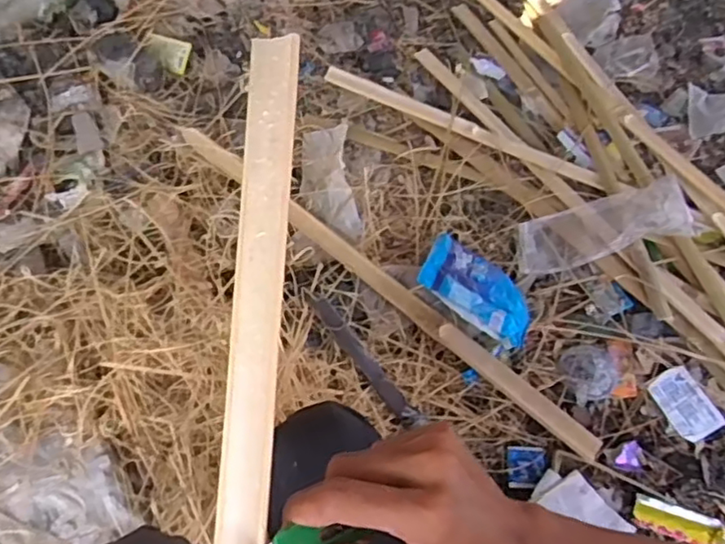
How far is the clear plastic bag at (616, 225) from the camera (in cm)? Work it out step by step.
Opposite edges: (517, 250), (687, 204)
True span ≈ 29.7 cm
Span in pixels = sqrt((687 - 517)^2 + (250 - 204)^2) = 176 px
Focal length ≈ 630 px
Depth = focal length * true span / span in pixels = 630 * 29.7 / 176 = 106.3 cm
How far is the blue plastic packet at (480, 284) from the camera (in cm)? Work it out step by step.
Opposite edges: (427, 255), (528, 327)
True span ≈ 19.5 cm
Span in pixels = sqrt((528 - 427)^2 + (327 - 255)^2) = 124 px
Depth = focal length * true span / span in pixels = 630 * 19.5 / 124 = 99.1 cm
